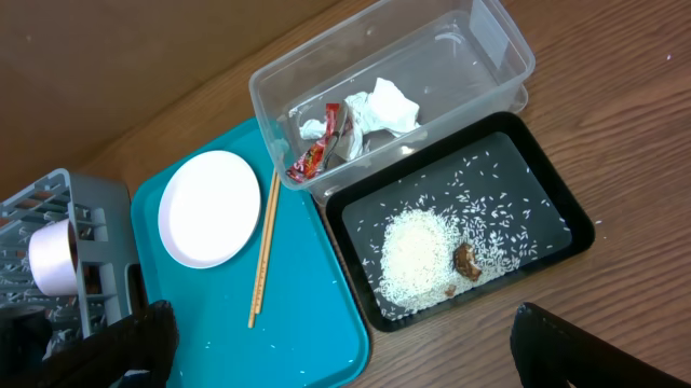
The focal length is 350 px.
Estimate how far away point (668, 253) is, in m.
0.38
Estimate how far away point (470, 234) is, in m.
0.44
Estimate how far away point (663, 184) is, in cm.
39.4
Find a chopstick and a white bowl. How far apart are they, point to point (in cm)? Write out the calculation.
Chopstick: at (270, 216), depth ≈ 52.7 cm
White bowl: at (212, 197), depth ≈ 56.6 cm
Gap across the image ≈ 10.6 cm
Depth gap = 56.6 − 52.7 = 3.9 cm
Total distance = √(gap across the image² + depth gap²) = √(10.6² + 3.9²) = 11.3 cm
